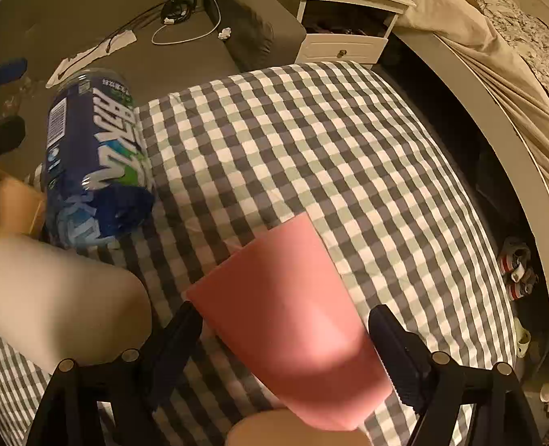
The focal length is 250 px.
the pink cup @ (298, 330) camera distance - 0.085 m
the surface at (365, 139) distance from viewpoint - 0.182 m
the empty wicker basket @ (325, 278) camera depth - empty wicker basket not found
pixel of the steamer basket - not in frame
sensor-to-checked table @ (327, 148) distance - 0.175 m
